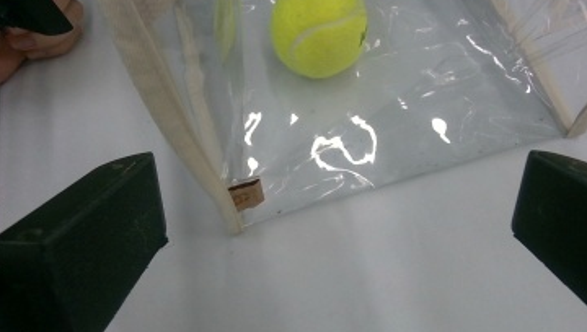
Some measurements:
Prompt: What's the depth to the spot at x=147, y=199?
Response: 81 mm

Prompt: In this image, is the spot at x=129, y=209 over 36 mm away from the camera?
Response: Yes

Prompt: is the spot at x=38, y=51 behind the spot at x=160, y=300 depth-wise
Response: Yes

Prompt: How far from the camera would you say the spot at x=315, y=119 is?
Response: 261 mm

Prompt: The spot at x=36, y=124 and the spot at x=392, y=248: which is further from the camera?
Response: The spot at x=36, y=124

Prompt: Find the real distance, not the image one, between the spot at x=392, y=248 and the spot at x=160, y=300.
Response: 149 mm

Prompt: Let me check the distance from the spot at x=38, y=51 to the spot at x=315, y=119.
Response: 222 mm

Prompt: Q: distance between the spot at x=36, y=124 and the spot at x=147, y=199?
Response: 261 mm

